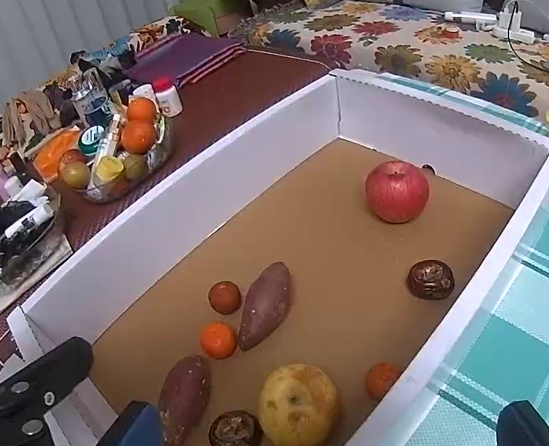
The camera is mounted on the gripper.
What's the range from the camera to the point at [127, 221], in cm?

39.2

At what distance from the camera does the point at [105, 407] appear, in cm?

33.1

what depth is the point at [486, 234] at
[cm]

40.6

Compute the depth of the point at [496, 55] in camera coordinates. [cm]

90.8

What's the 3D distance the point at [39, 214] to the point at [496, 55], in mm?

1081

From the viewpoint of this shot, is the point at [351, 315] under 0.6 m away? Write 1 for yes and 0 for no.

1

